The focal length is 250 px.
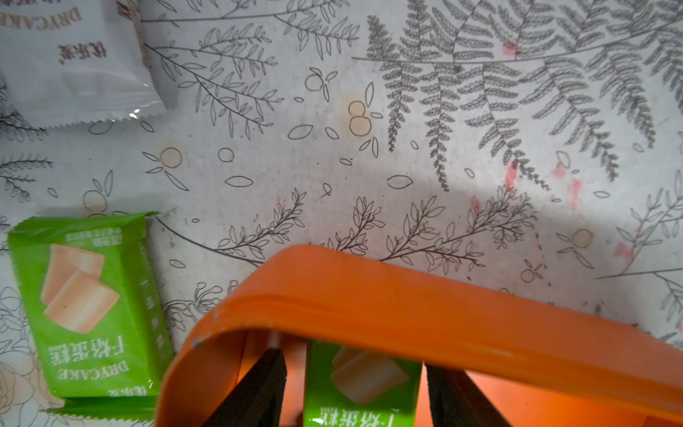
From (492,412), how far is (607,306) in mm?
91

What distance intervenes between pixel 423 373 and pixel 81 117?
167 millimetres

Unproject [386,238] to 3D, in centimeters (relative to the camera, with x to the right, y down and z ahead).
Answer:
(1.9, 1.0, 10.6)

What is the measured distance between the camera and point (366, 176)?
0.339 ft

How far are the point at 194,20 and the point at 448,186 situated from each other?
118mm

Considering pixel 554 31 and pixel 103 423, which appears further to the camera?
pixel 103 423

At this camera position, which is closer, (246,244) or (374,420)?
(374,420)

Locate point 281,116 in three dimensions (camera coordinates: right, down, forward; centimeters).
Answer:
(-2.4, -3.6, 10.2)

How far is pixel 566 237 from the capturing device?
0.103 meters

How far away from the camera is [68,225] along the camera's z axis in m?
0.099

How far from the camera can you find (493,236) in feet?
0.342

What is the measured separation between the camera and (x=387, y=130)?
3.99 inches

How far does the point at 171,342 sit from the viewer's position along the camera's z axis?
114 millimetres

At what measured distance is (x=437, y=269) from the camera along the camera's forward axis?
0.106m

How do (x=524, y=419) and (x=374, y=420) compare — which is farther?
(x=524, y=419)

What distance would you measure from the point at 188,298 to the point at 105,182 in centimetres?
5.6

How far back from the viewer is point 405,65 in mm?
99
